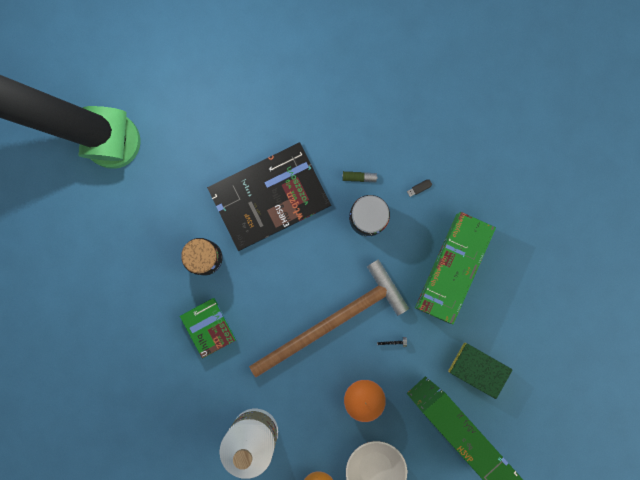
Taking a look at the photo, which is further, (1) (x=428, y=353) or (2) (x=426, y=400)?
(1) (x=428, y=353)

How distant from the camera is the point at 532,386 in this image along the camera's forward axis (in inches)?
74.46

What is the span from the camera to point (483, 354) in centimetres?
185.9

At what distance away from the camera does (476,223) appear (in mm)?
1841

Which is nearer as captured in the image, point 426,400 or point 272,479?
point 426,400

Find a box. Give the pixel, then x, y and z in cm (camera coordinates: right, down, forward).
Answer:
(208, 328), at (-20.9, 16.6, 186.9)

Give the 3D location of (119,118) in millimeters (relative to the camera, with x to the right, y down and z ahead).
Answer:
(-362, -220, 1798)

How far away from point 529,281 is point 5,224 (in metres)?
1.01

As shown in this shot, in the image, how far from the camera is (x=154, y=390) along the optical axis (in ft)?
6.20

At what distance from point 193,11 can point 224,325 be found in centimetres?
60.9

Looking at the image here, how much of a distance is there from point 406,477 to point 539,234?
0.52 m

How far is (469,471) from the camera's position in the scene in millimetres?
1883

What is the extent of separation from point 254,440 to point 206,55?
75.4 centimetres

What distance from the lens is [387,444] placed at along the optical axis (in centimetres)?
184.2

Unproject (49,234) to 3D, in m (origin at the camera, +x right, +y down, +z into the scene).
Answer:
(-0.518, -0.011, 1.905)

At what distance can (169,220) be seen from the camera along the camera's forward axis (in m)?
1.91

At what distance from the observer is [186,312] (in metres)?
1.87
